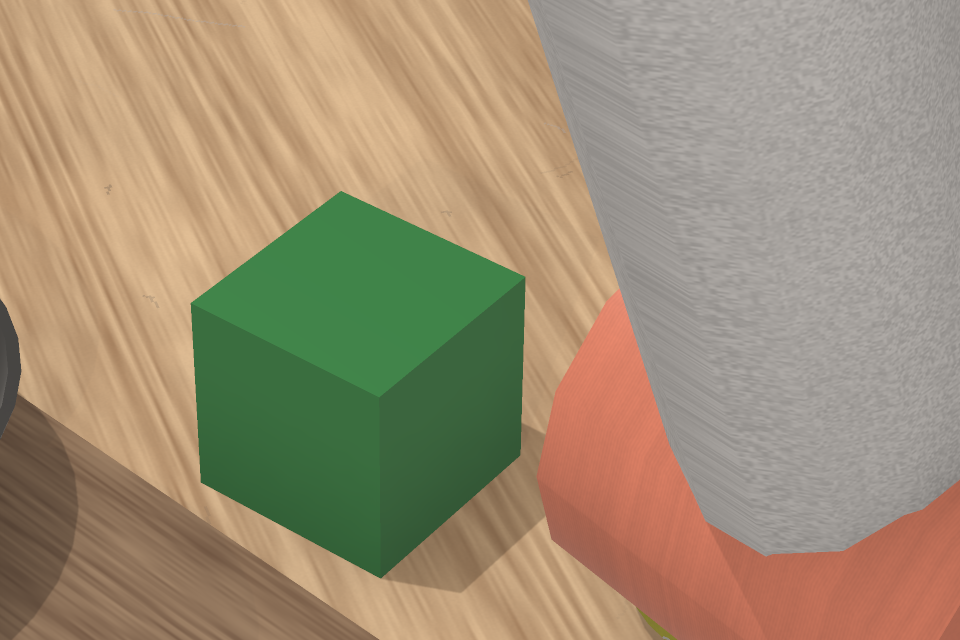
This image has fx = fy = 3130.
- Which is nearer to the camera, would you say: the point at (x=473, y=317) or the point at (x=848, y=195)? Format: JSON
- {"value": "point at (x=848, y=195)"}
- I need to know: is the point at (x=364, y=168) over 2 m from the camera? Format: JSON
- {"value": false}
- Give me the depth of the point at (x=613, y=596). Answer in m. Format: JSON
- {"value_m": 0.714}
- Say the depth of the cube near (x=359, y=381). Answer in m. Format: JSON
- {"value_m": 0.688}
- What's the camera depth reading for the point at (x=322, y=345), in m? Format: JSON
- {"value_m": 0.698}
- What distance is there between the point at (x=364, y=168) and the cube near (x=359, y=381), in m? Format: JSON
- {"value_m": 0.164}
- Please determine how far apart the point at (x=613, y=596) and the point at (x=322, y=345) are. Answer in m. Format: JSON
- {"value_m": 0.089}
